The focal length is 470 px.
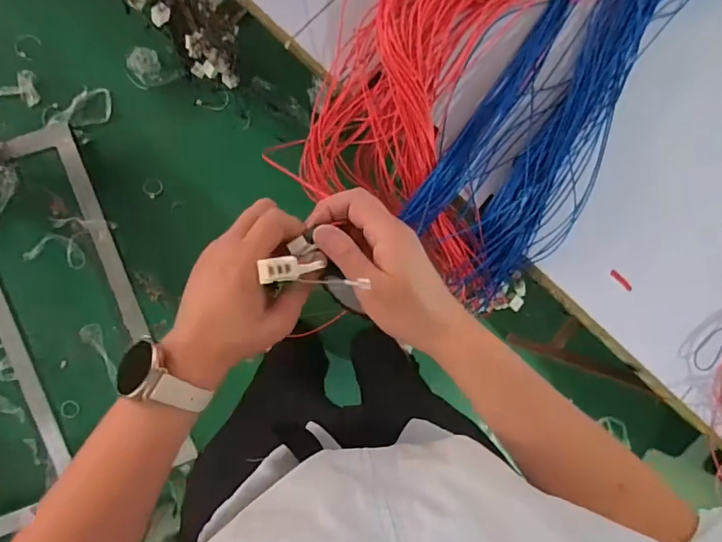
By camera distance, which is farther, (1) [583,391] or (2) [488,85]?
(1) [583,391]

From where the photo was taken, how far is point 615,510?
310 mm

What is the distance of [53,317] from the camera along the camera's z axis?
122.1cm

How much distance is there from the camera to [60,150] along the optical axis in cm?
115.1

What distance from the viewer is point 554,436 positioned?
0.33m

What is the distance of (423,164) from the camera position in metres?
0.61

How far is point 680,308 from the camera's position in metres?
0.79

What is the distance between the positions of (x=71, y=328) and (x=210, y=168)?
56.3 centimetres

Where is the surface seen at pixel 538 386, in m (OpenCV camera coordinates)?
(0.129, 0.084, 0.341)

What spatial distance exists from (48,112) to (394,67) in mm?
1072

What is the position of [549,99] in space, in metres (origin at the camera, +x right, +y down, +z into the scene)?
(0.250, -0.228, 0.623)

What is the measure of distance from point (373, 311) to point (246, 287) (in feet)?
0.29

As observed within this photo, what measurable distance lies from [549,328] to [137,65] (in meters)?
1.32

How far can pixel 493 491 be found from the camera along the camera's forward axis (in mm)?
271

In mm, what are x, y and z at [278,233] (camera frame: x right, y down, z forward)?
(-58, -26, 328)

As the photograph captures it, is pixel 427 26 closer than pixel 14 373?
Yes

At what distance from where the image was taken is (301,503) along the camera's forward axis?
10.17 inches

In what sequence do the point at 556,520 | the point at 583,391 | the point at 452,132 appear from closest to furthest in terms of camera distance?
1. the point at 556,520
2. the point at 452,132
3. the point at 583,391

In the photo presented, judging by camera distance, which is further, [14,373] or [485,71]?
[14,373]

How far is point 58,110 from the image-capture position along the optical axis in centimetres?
120.8

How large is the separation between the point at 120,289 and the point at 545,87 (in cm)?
113.4

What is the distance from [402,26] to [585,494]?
51.0 cm

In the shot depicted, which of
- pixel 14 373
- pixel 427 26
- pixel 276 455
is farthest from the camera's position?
pixel 14 373
